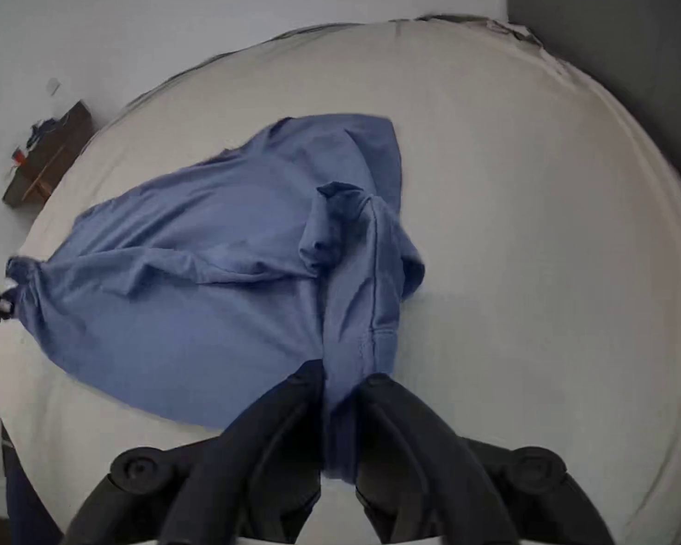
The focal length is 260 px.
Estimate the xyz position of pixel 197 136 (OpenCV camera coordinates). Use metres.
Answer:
(-0.264, -0.248, 0.395)

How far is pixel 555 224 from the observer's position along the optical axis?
0.19 m

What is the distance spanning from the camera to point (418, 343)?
17.3cm

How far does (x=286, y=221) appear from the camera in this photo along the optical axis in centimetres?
23.2

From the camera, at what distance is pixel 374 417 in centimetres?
7.1

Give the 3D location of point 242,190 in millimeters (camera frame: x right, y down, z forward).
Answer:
(-109, -90, 270)

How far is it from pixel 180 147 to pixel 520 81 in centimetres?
63.7

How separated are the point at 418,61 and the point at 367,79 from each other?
134 mm

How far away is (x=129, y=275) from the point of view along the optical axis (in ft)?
0.77

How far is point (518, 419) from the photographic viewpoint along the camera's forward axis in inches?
5.22

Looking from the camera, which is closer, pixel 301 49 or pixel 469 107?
pixel 469 107

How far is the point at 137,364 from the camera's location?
0.643ft

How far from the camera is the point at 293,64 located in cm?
49.8

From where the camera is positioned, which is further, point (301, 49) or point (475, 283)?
point (301, 49)

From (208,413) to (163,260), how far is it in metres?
0.15

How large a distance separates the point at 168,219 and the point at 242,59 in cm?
78.9

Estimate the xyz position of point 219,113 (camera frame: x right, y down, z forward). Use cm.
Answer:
(-24.5, -31.9, 42.8)

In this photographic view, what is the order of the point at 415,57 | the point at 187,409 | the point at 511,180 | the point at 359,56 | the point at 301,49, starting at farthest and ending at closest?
the point at 301,49 → the point at 359,56 → the point at 415,57 → the point at 511,180 → the point at 187,409

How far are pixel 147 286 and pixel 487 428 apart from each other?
0.33 metres

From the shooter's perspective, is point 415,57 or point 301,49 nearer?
point 415,57

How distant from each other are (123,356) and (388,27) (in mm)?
1034

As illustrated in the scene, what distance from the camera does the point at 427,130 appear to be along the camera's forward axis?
10.80 inches

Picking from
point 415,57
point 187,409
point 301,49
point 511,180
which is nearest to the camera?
point 187,409
